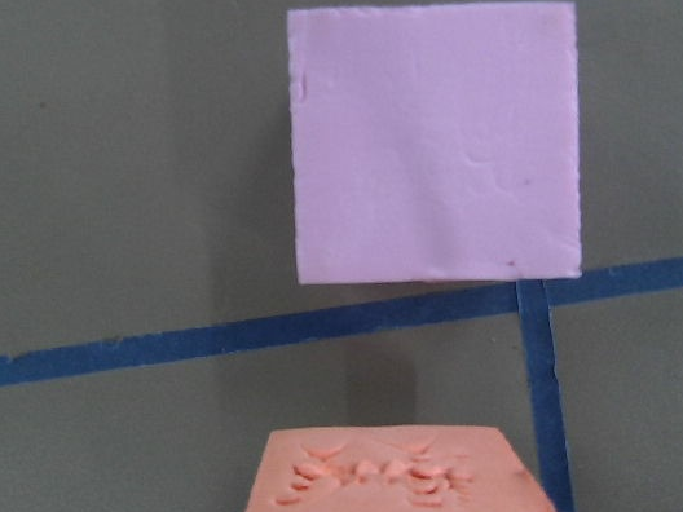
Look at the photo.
What's the front-to-back distance from the spot at (x=340, y=245) to the spot at (x=312, y=317), relative to the camera? A rough figure will do. Write numbers in words. -> Sixty millimetres.
What's the front-to-back distance from the spot at (x=371, y=61) to the spot at (x=524, y=356), relative to the camera? A rough figure will do. Write numbers in words. -> Sixty-four millimetres.
Range to the spot at (x=78, y=255)? A rough figure will do. Write numbers in words. -> One hundred eighty-nine millimetres.
What is the depth value of the spot at (x=245, y=445)? A rough figure will do. Write numbers in words. -> One hundred ninety-three millimetres.
Could you estimate how far the spot at (x=523, y=378) is from the camera? A rough figure will do. Write numbers in words. -> One hundred ninety-two millimetres.
what's the real distance the spot at (x=371, y=61) to the spot at (x=245, y=445)
A rough figure will do. Write numbers in words. -> One hundred twenty-seven millimetres.
How far would I have to move to get from the spot at (x=524, y=356) to the spot at (x=340, y=245) in a straight line? A rough figure will do. Write numbers in words. -> Ninety-two millimetres.
